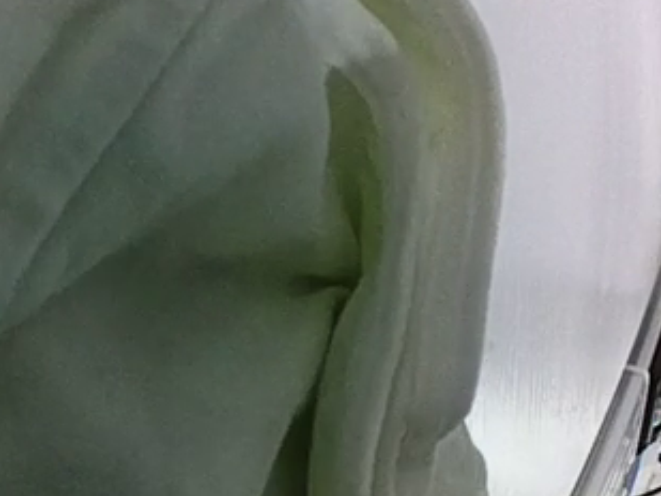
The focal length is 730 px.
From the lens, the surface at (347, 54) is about 7.8 centimetres away.
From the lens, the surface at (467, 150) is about 9.4 centimetres away.
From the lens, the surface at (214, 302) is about 7.8 centimetres away.
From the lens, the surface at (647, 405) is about 51.6 centimetres away.
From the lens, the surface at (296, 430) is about 8.9 centimetres away.
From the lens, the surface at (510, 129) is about 17.5 centimetres away.
